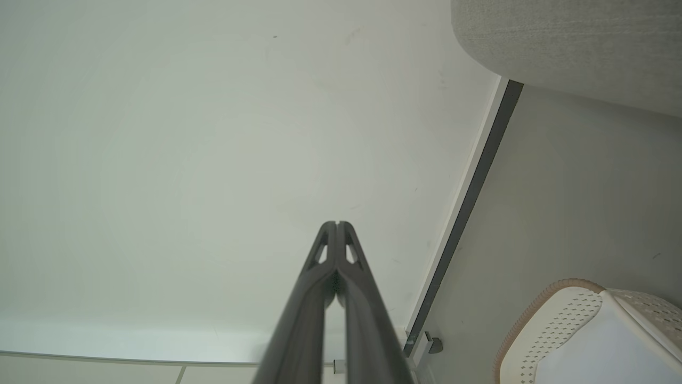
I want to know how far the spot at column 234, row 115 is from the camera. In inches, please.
24.4 inches

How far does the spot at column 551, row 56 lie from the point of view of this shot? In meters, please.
0.218 meters

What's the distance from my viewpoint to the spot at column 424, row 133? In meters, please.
0.675 meters

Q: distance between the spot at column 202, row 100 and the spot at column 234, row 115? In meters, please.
0.074 meters

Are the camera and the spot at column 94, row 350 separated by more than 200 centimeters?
no

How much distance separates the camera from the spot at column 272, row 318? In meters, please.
1.026 meters

